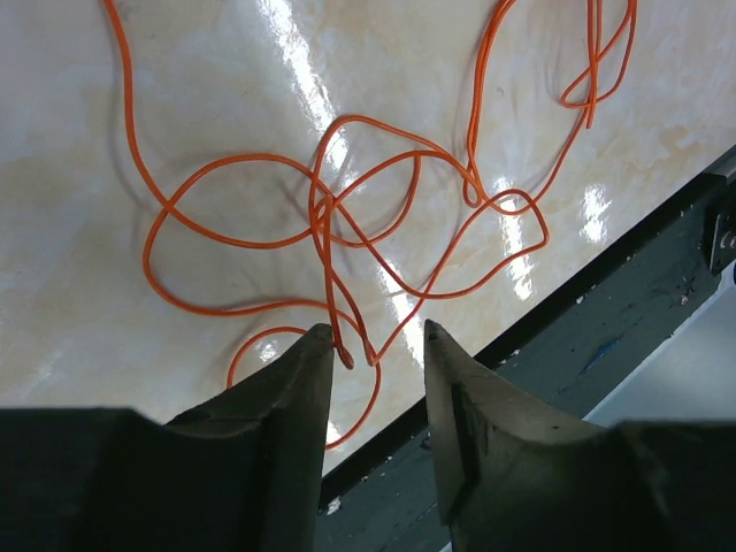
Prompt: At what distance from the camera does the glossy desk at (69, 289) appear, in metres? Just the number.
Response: 0.126

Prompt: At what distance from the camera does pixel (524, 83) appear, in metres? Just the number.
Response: 0.182

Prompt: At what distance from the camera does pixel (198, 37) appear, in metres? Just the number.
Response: 0.118

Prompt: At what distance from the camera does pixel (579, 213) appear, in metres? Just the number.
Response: 0.239

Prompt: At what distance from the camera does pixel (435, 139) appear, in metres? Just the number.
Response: 0.171

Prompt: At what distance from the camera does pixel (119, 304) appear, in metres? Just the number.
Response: 0.135

